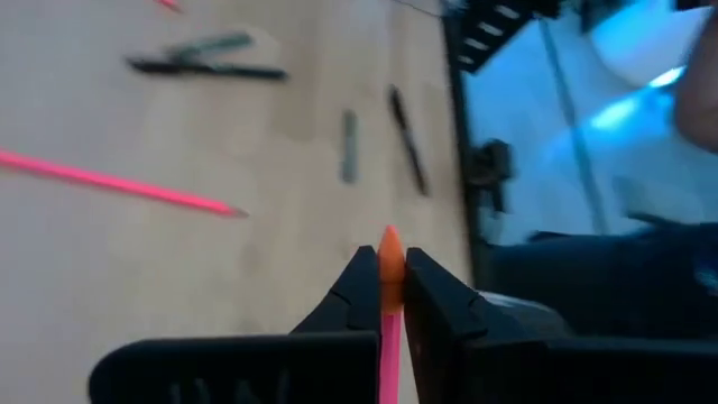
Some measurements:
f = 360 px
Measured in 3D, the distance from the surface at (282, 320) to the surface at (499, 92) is 215.8 centimetres.
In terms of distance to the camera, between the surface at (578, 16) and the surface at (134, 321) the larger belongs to the surface at (578, 16).
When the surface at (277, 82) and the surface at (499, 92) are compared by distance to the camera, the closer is the surface at (277, 82).
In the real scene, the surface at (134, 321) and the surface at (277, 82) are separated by 25.8 centimetres, point to point.
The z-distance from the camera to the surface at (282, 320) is 29.8 centimetres.
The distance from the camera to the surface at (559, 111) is 235.4 centimetres.
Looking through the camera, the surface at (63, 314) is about 23.8 centimetres away.
